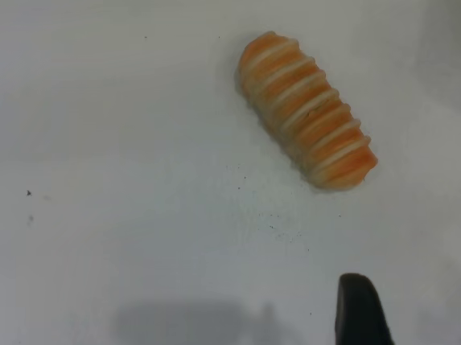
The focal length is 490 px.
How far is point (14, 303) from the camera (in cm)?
36.9
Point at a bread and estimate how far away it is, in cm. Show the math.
Position in the image: (302, 111)
Endpoints: (252, 42), (357, 184)
Apparent span = sqrt((357 - 252)^2 + (184 - 42)^2) = 177 px
Real span: about 14.5 cm
Depth = focal length * real span / apparent span = 490 * 14.5 / 177 = 40.1 cm
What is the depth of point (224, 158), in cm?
41.4
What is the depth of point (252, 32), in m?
0.443
